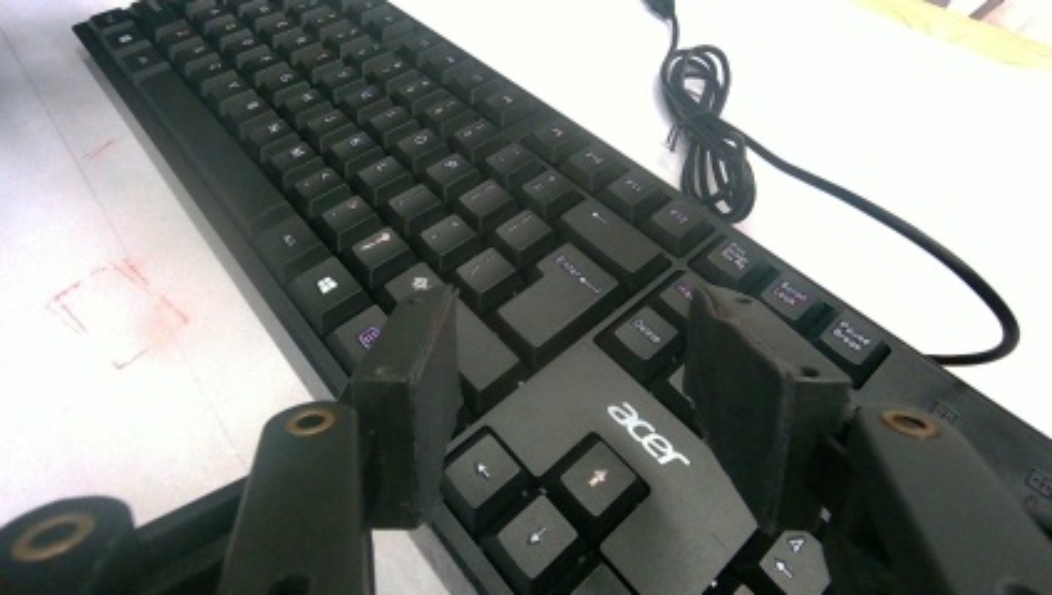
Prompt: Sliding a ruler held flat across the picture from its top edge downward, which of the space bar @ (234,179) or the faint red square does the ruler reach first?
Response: the space bar

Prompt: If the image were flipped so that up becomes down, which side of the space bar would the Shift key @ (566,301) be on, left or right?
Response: right

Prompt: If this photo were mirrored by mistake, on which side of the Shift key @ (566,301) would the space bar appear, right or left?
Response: right

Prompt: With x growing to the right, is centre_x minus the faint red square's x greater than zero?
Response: yes

